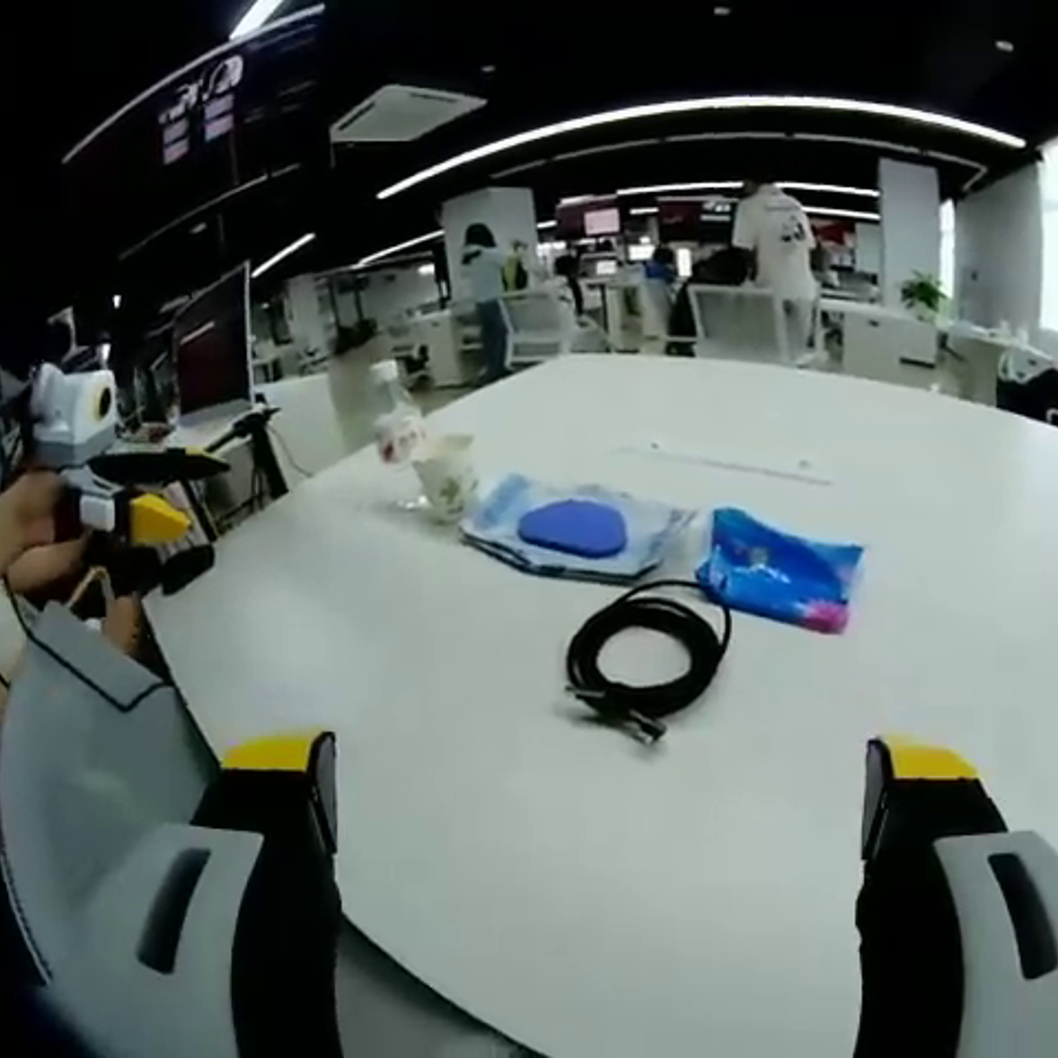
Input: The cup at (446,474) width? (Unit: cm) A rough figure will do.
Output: Approx. 6 cm
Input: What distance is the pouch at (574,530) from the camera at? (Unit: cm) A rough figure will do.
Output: Approx. 44 cm
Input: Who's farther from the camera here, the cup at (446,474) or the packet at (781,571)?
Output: The cup
